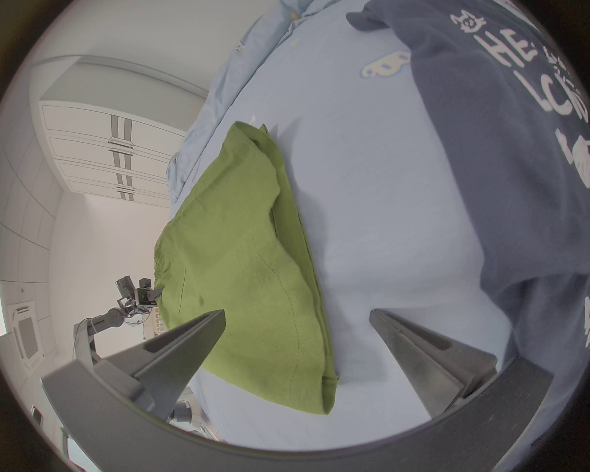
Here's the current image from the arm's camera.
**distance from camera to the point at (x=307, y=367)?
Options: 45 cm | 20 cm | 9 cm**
9 cm

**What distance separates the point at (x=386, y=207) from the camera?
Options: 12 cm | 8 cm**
8 cm

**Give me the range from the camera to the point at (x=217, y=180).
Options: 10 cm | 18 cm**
18 cm

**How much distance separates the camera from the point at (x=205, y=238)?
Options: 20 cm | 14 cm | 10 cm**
20 cm

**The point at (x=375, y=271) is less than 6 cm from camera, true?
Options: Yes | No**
No

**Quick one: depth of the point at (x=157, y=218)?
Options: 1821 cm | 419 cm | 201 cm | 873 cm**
201 cm

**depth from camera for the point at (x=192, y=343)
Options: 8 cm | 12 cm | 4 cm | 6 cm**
6 cm

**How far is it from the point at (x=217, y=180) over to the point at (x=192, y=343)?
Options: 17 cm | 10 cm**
17 cm

